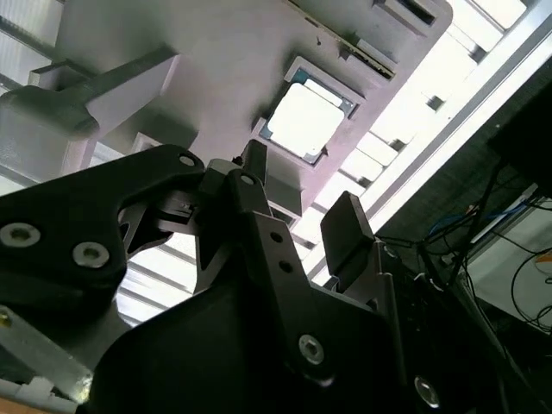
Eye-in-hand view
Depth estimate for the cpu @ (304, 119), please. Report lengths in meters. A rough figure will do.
0.24
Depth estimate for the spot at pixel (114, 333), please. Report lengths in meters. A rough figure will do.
0.07
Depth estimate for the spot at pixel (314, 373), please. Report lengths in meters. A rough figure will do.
0.06
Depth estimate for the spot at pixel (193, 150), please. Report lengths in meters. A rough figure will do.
0.27
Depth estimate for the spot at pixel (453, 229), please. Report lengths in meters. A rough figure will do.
1.17
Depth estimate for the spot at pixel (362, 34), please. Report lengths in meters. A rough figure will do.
0.22
